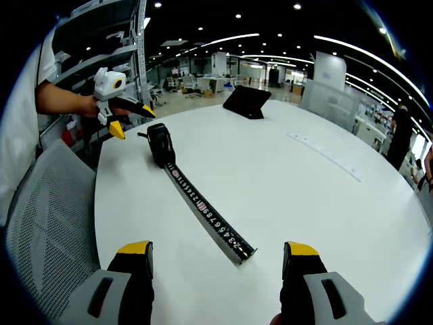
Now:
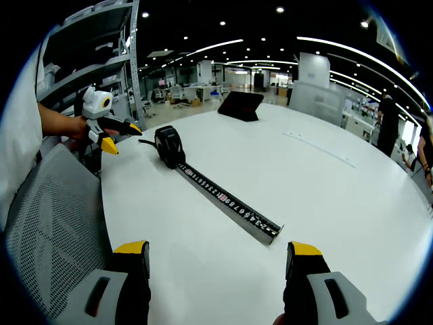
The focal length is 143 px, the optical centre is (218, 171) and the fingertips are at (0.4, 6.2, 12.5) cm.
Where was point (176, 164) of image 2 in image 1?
[165, 163]
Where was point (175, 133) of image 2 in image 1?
[165, 131]
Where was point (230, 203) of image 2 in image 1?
[207, 214]
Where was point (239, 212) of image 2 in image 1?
[215, 226]
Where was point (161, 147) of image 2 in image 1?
[151, 145]
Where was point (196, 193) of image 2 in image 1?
[179, 198]
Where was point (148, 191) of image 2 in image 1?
[136, 190]
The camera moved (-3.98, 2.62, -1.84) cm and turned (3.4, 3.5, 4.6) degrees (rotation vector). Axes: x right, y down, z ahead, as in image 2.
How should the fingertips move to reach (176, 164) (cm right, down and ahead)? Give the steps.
In image 1: (165, 163)
Lens distortion: too large to triangulate
Estimated depth: about 30.8 cm
Right of the camera: about -9.3 cm
Down from the camera: about -1.7 cm
From the fingertips = (right, down, depth) - fingertips = (-9.3, -1.7, 30.8) - (0.4, 6.2, 12.5) = (-9.7, -7.9, 18.3) cm
Between the fingers? no
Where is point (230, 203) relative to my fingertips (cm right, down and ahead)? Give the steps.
In image 1: (207, 214)
Lens distortion: small
With the camera's turn undone = (207, 214) rotated by (-3.4, -3.5, -4.6) degrees = (202, 225)
Disparity in x = 202 - 230 = -28 px
Pixels from centre = 202 - 218 = -16 px
Depth = (focal length * move right - pixels from centre * move ahead) / disparity = (143 * (-3.98) - (-16) * (-1.84)) / (-28) = (-569.14 - 29.44) / (-28) = -598.58 / (-28) = 21.4 cm
Right of the camera = (x - centre x) * depth / focal length = (230 - 218) * 21.4 / 143 = 1.8 cm
Down from the camera = (y - centre y) * depth / focal length = (203 - 171) * 21.4 / 143 = 4.8 cm
From the fingertips = (right, down, depth) - fingertips = (1.8, 4.8, 21.4) - (0.4, 6.2, 12.5) = (1.4, -1.4, 8.9) cm
Between the fingers? no
